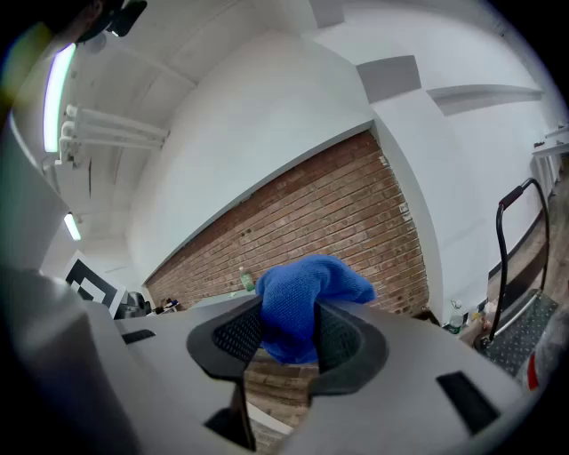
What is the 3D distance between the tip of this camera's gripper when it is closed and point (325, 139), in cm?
79.5

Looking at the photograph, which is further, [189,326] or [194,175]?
[194,175]

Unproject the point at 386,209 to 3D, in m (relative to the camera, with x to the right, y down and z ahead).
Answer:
(0.601, -0.120, 0.707)

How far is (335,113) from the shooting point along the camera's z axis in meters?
0.598

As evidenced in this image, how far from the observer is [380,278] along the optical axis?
0.760 meters

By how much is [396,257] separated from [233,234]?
4.063 ft

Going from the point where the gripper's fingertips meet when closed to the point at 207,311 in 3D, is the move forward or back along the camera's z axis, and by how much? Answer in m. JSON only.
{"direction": "back", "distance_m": 0.038}

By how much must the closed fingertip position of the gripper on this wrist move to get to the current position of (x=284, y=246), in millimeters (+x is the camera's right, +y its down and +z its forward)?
(-16, 75, 857)

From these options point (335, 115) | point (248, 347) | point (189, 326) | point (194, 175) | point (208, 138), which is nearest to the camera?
point (189, 326)

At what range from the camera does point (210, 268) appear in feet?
4.244

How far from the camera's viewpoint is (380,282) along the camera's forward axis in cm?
76.1

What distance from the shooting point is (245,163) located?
0.826 m

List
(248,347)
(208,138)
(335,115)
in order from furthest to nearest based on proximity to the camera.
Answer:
(208,138) → (335,115) → (248,347)

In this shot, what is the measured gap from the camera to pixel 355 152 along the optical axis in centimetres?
72.3

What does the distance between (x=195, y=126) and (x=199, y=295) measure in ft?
6.373

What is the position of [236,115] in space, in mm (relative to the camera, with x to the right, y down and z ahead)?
(-380, -860, 801)

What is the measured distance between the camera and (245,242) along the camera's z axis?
1076mm

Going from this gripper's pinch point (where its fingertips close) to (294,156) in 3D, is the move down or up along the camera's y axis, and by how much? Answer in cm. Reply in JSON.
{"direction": "up", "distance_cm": 46.7}

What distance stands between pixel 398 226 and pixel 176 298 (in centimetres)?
310.9

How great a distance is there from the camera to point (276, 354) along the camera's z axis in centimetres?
9.4

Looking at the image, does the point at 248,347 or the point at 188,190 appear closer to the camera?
the point at 248,347

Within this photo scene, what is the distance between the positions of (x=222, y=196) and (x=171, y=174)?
0.909 metres

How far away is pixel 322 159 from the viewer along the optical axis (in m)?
0.797

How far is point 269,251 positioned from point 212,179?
72.8 cm

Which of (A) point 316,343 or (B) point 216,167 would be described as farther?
(B) point 216,167

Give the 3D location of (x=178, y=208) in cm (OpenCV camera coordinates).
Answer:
(-111.7, -21.1, 115.2)
